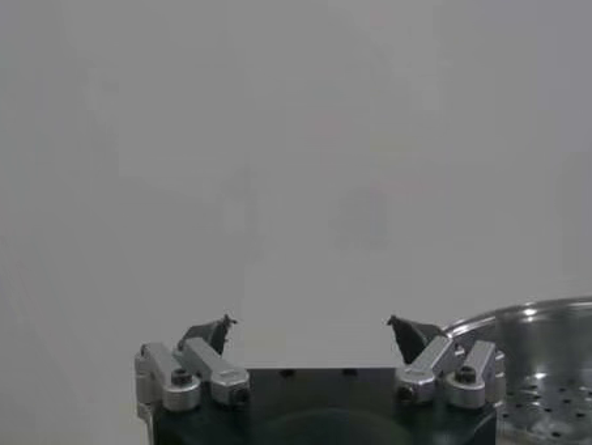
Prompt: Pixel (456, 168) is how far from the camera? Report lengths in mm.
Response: 615 millimetres.

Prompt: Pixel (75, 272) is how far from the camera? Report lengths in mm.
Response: 570 millimetres.

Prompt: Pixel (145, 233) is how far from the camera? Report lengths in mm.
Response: 577 millimetres.

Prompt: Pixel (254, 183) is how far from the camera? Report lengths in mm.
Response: 588 millimetres.

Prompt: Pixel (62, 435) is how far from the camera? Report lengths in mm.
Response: 586 millimetres.

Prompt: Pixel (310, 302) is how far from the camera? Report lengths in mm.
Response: 609 millimetres.

